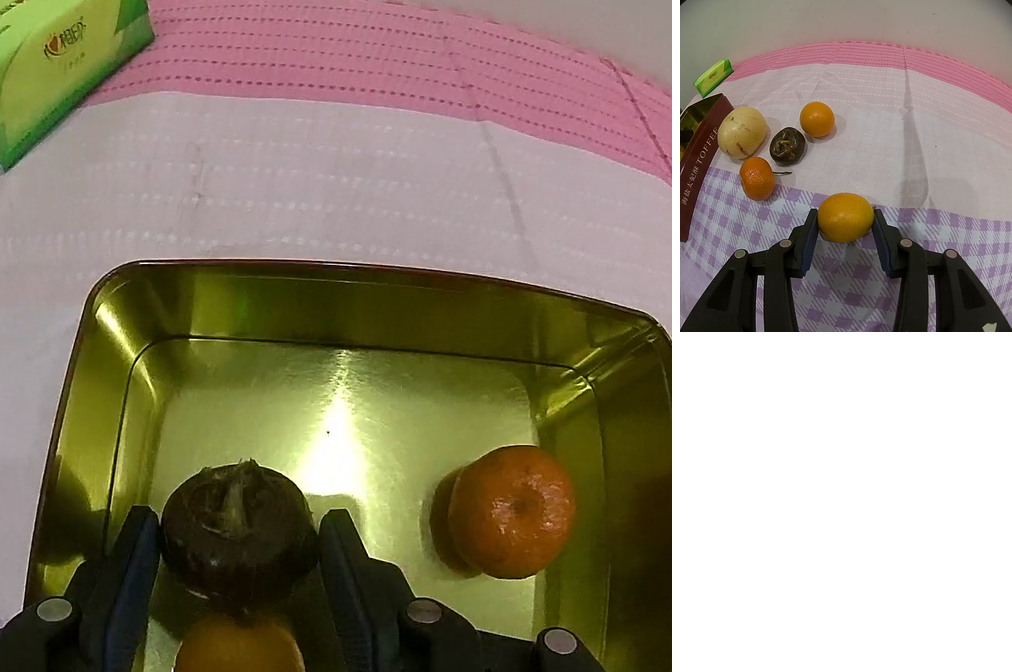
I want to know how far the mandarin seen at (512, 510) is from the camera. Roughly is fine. Roughly 116mm
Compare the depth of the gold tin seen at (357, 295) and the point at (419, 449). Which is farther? The point at (419, 449)
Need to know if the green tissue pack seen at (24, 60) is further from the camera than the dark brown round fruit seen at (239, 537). Yes
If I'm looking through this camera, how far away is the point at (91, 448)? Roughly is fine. Roughly 110mm
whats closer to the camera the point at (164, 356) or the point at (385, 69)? The point at (164, 356)
